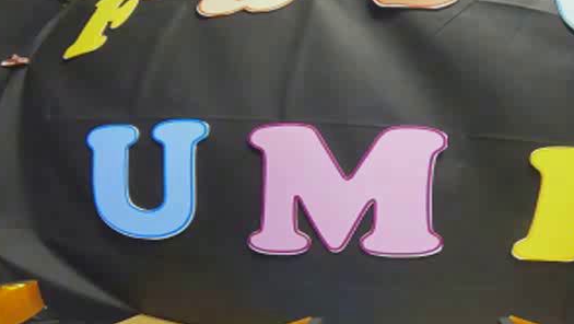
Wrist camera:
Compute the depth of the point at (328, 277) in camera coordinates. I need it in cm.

I'd estimate 61.7 cm.

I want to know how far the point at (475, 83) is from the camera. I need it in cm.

It's roughly 50.0 cm from the lens.

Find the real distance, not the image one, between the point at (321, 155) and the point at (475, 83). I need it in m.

Roughly 0.309 m.

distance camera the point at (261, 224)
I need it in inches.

The point at (261, 224) sits about 25.4 in away.

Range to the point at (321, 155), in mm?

About 588 mm from the camera.

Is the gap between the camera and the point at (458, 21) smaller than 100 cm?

Yes.

